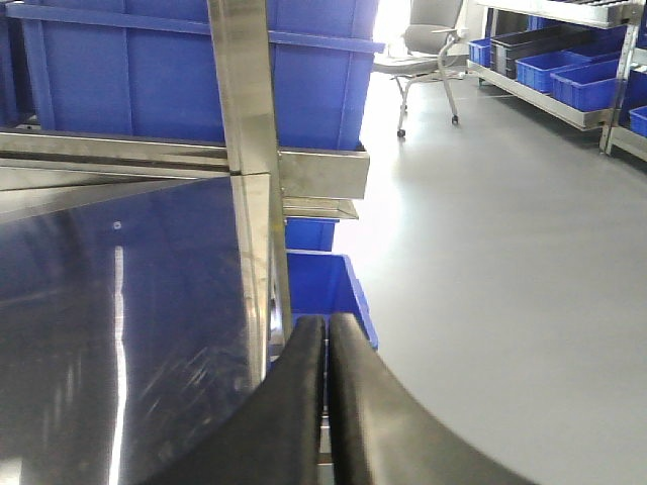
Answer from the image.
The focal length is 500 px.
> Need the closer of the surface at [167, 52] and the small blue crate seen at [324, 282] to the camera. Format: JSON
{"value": "surface at [167, 52]"}
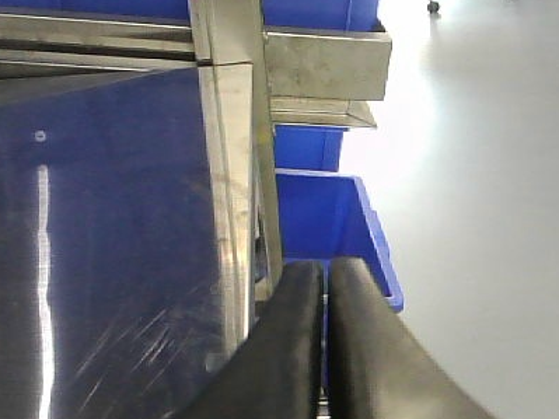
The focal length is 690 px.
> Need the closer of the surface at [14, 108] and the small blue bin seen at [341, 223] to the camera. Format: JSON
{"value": "surface at [14, 108]"}
